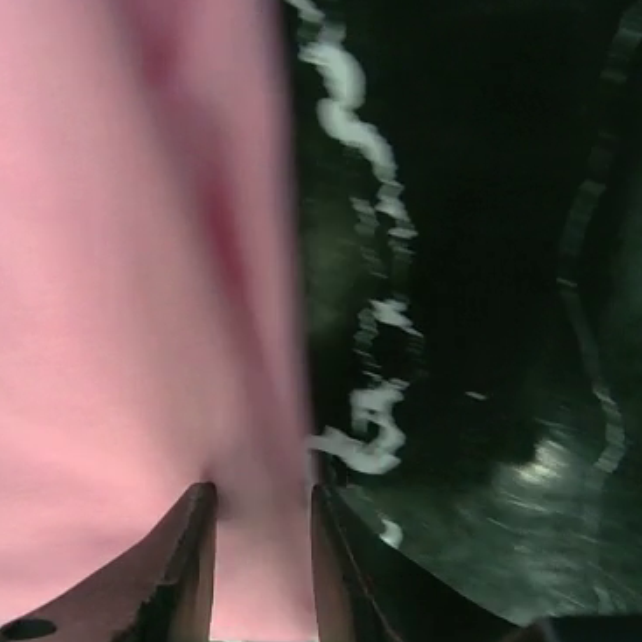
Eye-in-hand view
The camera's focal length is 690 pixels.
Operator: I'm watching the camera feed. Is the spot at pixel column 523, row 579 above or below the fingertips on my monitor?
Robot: below
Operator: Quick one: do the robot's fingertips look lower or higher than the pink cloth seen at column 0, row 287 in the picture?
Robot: lower
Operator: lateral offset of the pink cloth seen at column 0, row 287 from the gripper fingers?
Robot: left 5.9 cm
